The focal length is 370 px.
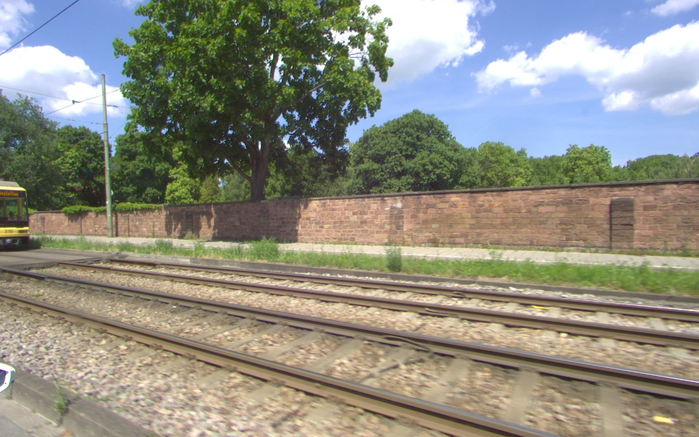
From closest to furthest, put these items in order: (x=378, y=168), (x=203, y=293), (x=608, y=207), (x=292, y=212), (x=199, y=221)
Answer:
(x=203, y=293) → (x=608, y=207) → (x=292, y=212) → (x=199, y=221) → (x=378, y=168)

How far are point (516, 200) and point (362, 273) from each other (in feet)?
22.2

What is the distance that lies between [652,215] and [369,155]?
47328 millimetres

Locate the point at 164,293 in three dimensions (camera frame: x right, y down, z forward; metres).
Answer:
(-3.71, 1.44, 7.47)

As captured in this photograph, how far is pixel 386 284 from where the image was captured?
7.89 m

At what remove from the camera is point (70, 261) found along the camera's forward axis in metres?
12.8

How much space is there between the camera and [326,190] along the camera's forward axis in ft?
251

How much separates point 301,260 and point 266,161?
406 inches

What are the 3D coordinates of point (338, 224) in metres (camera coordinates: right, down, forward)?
(-0.51, 0.24, 16.63)

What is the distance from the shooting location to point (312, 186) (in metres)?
75.5

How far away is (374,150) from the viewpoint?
56271 mm

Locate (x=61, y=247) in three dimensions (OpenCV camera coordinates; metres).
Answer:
(-13.71, 1.31, 17.73)

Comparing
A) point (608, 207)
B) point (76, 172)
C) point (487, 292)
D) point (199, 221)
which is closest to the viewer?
point (487, 292)

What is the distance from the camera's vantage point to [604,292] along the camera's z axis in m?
6.63

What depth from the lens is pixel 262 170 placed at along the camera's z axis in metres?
19.9

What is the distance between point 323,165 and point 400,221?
1029 cm

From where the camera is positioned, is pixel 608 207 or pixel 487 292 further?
pixel 608 207

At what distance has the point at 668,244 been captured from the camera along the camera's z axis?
35.2 feet

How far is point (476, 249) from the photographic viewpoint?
1322 cm

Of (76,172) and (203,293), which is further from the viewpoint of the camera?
(76,172)

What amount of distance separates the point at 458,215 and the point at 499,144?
64.9 m

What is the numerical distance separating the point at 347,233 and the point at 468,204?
531cm

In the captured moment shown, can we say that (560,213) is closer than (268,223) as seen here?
Yes
